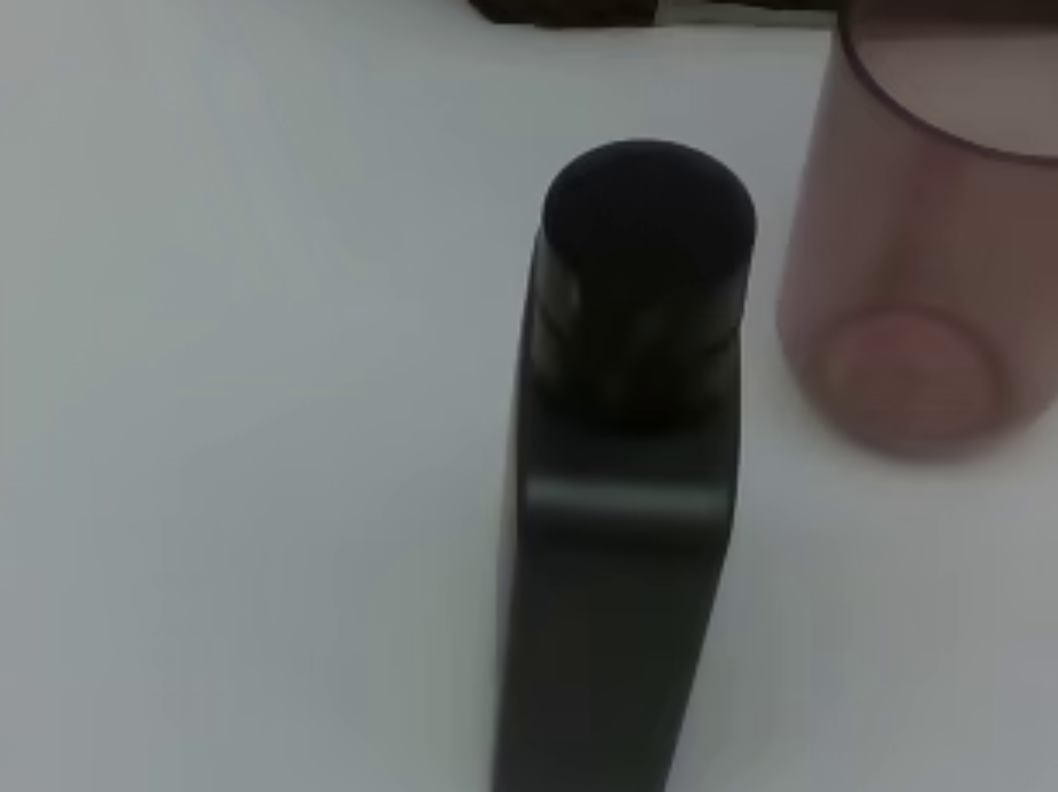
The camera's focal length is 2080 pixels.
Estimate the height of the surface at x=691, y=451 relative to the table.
It's 96 mm up.

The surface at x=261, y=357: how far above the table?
It's 0 mm up.

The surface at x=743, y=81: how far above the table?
It's 0 mm up.

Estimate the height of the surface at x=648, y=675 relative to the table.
It's 51 mm up.

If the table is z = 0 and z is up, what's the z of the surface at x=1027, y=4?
It's 83 mm up.

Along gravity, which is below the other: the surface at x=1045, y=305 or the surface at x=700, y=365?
The surface at x=1045, y=305 is lower.

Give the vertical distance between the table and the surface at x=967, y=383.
Its height is 28 mm.

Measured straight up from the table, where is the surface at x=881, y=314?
It's 41 mm up.

